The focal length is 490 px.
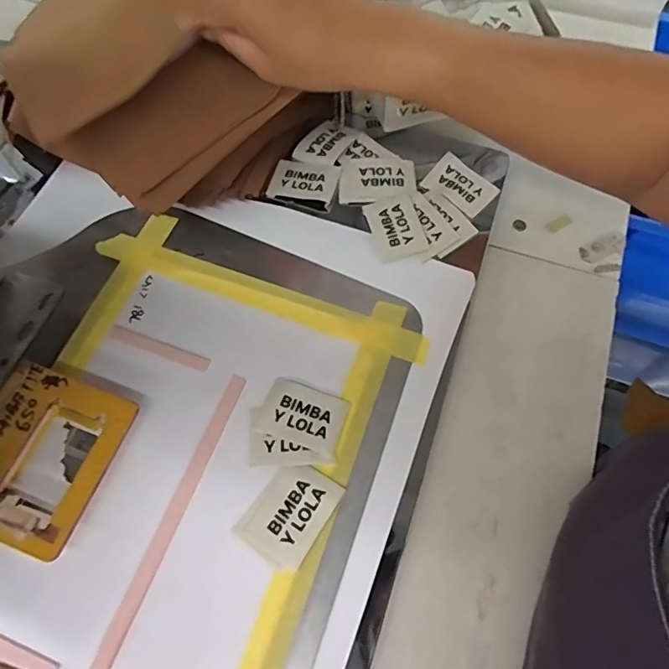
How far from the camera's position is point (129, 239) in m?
0.414

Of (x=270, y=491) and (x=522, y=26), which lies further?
(x=522, y=26)

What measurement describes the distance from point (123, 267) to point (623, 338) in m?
0.613

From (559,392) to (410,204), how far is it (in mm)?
194

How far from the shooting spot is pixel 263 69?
330 mm

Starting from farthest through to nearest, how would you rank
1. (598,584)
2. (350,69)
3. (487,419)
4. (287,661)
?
(487,419) > (350,69) > (287,661) > (598,584)

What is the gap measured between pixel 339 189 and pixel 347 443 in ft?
0.734

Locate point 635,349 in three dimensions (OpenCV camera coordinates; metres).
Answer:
(0.399, 0.019, 0.647)

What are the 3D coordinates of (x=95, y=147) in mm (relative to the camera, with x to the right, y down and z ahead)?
(-178, -139, 363)

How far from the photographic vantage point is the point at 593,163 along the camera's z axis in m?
0.319

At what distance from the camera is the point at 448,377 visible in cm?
36.6

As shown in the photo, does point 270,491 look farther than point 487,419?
No

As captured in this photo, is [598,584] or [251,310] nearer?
[598,584]

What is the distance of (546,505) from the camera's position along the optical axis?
0.335 metres

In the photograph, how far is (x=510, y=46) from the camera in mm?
305

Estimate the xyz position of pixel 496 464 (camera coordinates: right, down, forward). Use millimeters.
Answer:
(114, 92, 345)

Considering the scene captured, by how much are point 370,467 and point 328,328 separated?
10.9 cm

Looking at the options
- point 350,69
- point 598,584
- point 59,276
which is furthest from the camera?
point 59,276

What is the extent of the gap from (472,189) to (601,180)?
113mm

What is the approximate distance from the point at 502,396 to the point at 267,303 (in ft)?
0.631

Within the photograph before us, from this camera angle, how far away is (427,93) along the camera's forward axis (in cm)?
31.5

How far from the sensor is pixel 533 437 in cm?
35.4

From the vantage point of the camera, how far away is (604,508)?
229 mm
